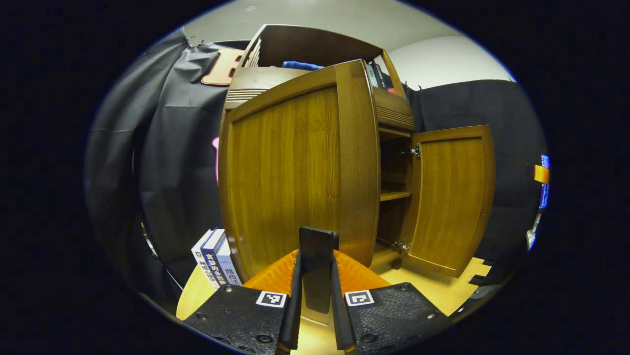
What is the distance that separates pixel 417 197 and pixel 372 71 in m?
0.60

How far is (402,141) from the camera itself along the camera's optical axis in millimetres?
477

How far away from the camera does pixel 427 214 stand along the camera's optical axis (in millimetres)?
402

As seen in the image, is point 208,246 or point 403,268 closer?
point 208,246

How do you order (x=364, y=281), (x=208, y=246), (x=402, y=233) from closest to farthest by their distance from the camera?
(x=364, y=281) < (x=208, y=246) < (x=402, y=233)

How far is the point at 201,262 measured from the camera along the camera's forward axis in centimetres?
27.0

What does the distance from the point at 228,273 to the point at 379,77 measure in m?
0.92

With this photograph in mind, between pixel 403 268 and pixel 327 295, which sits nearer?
pixel 327 295

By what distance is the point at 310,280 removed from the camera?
0.11 meters

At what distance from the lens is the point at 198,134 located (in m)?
0.49

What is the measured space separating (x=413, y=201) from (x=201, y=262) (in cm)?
67.1

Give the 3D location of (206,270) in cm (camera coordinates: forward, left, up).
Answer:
(27.9, 28.5, -27.1)

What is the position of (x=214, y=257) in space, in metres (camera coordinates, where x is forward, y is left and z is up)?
(0.277, 0.237, -0.207)

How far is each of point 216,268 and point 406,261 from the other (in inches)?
24.50

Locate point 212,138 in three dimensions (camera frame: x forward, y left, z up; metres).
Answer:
(0.538, 0.425, 0.198)

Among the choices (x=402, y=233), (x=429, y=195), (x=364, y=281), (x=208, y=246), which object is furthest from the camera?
(x=402, y=233)

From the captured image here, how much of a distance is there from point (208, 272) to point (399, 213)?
2.151 ft

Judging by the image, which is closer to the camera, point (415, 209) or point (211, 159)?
point (415, 209)

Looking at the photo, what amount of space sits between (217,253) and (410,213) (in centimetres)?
59.8

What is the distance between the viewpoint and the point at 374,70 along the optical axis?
0.48 metres

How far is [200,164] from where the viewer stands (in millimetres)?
520

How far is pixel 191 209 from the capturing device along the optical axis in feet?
1.64

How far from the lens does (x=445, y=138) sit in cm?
33.1
